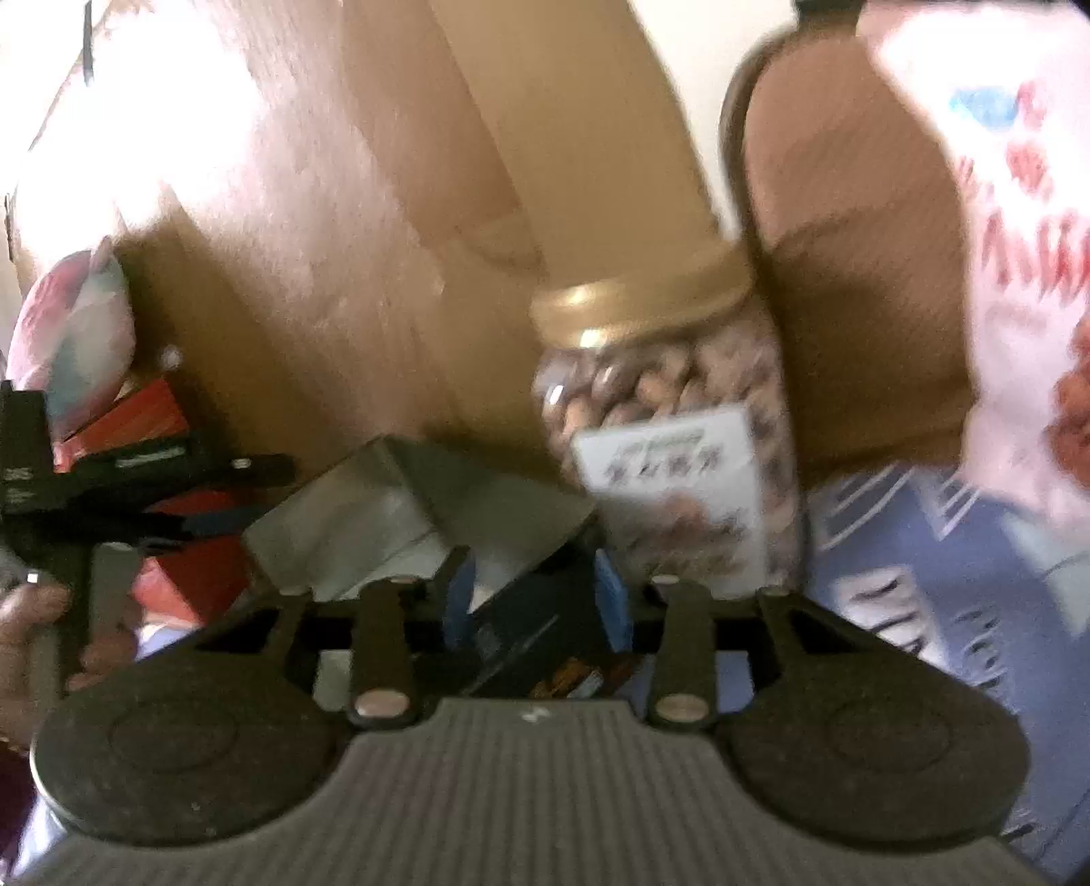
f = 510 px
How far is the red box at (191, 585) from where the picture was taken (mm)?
348 mm.

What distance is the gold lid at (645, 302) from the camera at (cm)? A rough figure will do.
18 cm.

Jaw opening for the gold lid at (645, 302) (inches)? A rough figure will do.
1 in.

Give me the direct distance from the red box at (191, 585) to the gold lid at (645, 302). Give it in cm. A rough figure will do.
41 cm.

